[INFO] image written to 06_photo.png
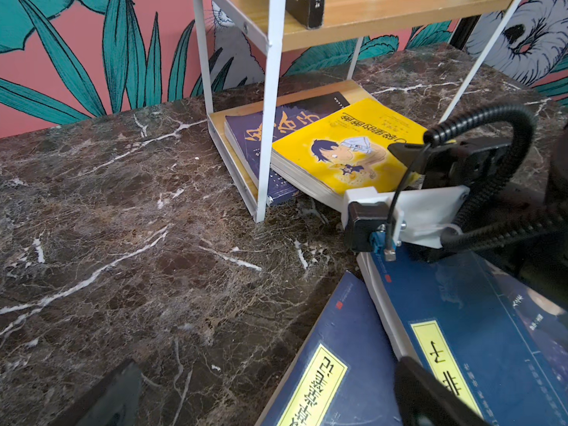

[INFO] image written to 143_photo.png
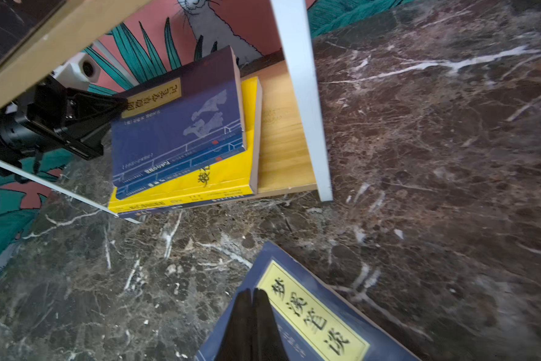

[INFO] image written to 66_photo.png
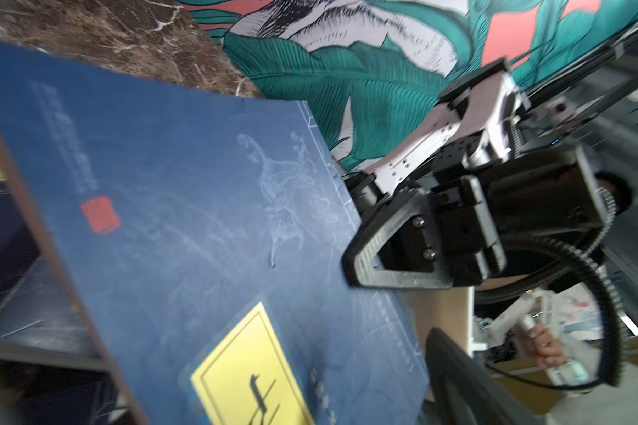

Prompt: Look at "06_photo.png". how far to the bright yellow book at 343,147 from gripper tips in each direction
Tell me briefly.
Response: 10.4 centimetres to the right, 2.0 centimetres up and 27.3 centimetres forward.

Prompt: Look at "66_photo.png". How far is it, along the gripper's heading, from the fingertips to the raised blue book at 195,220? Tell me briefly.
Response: Something like 1.2 centimetres.

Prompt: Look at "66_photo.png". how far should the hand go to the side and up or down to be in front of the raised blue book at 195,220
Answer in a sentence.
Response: The move is 4.3 centimetres to the left and 4.6 centimetres up.

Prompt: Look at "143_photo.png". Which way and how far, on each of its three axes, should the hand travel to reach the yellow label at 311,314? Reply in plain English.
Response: 5.3 centimetres to the right, 8.0 centimetres down and 4.5 centimetres forward in the gripper frame.

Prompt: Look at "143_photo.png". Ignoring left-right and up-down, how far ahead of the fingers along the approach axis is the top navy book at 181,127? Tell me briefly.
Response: 18.3 centimetres forward.

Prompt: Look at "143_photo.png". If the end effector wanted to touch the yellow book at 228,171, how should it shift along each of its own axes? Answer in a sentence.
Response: It needs 1.8 centimetres to the left, 0.4 centimetres up and 13.0 centimetres forward.

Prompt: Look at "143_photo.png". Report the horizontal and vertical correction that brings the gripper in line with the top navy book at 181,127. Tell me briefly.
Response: Just 7.7 centimetres to the left and 3.4 centimetres up.

